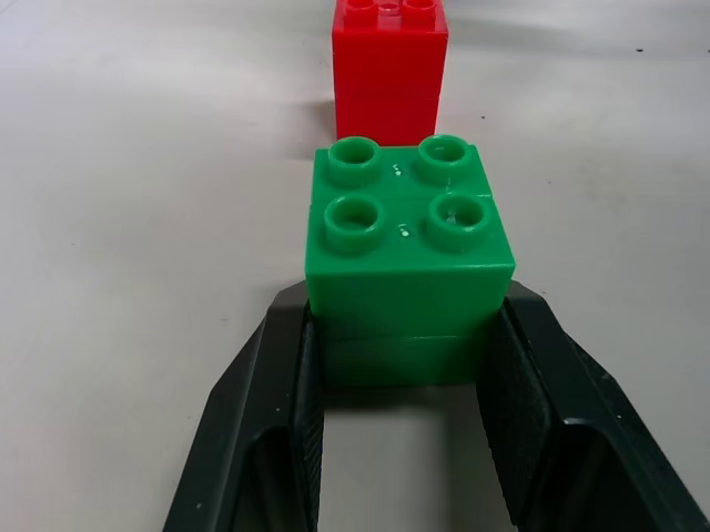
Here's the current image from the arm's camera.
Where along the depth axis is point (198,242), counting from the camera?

0.117 m

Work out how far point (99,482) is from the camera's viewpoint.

0.080 m

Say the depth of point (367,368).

0.088 m

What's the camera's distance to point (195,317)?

0.100 m

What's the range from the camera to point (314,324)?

0.078 m

